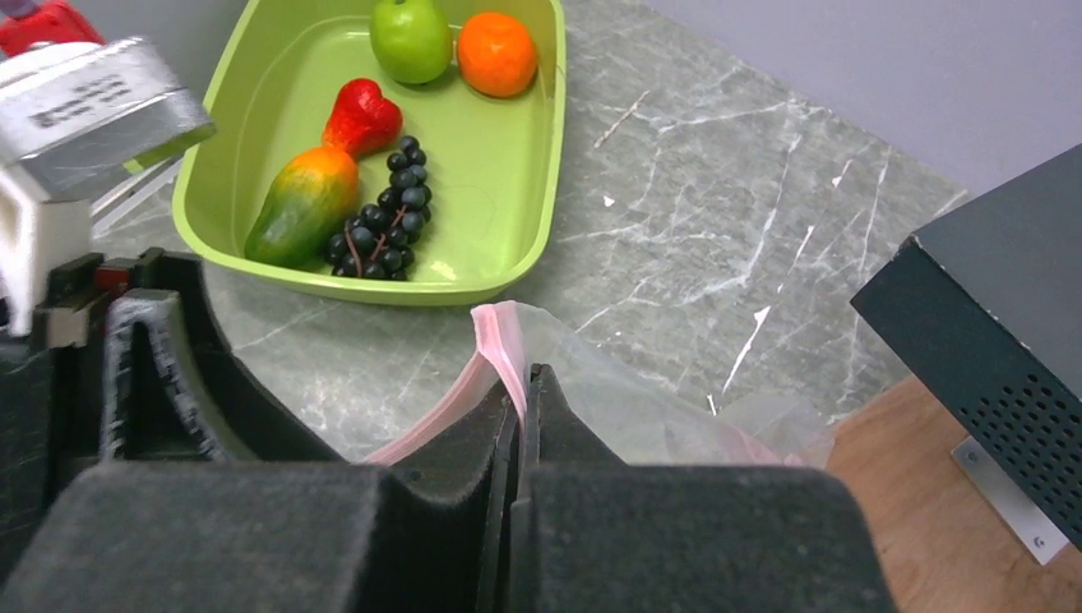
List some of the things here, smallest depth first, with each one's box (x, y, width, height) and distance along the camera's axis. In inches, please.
- black perforated metal box: [852, 146, 230, 401], 7.0 in
- green orange papaya: [244, 146, 116, 122], 17.2 in
- black grape bunch: [324, 135, 109, 146], 18.0 in
- red strawberry: [323, 78, 80, 82], 19.1 in
- green apple: [370, 0, 83, 84], 20.0 in
- orange fruit: [457, 11, 80, 87], 20.8 in
- green plastic bin: [172, 0, 395, 305], 21.0 in

